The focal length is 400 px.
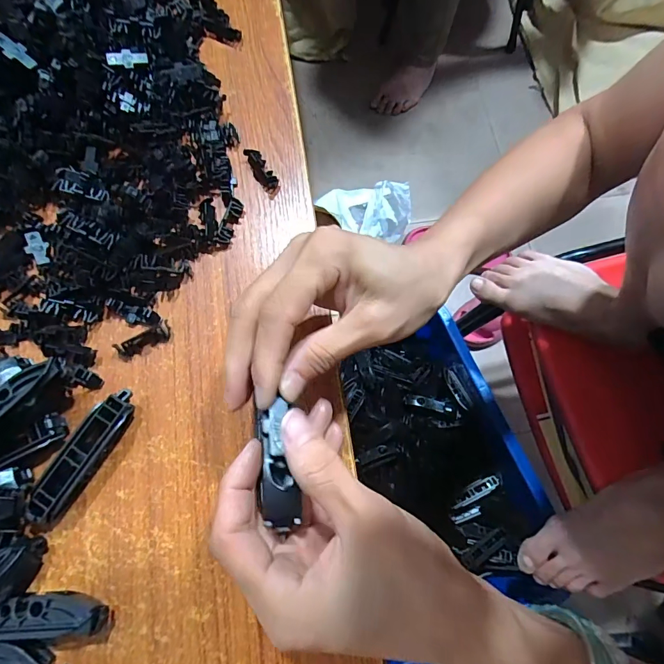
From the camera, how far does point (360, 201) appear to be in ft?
2.747

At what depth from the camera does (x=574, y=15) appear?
3.543 feet

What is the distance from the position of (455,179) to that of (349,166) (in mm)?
288

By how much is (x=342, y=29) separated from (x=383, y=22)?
100mm

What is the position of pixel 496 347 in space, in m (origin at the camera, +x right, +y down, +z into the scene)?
(0.344, 0.033, 0.846)

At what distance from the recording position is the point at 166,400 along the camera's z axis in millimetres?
251

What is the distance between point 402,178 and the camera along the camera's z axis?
40.57 inches

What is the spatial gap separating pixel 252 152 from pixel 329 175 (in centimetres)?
77.4

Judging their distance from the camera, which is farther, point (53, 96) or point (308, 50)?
point (308, 50)

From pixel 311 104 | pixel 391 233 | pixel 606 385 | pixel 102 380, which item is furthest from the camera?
pixel 311 104

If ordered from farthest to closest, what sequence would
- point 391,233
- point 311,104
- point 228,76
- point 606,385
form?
1. point 311,104
2. point 391,233
3. point 606,385
4. point 228,76

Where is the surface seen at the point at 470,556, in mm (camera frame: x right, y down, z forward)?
(180, 292, 525)

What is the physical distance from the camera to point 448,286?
20.7 cm

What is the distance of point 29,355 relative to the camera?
25.9 centimetres

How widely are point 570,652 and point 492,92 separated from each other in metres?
1.148

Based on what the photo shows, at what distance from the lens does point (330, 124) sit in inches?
38.69

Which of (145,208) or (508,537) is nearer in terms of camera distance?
(145,208)

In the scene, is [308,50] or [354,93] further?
[354,93]

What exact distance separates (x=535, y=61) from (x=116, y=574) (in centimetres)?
135.6

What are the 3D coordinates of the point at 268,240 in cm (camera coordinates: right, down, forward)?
(-4.4, -6.3, 28.0)

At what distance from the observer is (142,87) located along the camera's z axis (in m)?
0.282

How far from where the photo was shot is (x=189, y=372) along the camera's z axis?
0.838 ft

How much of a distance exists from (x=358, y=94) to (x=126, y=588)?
4.231ft
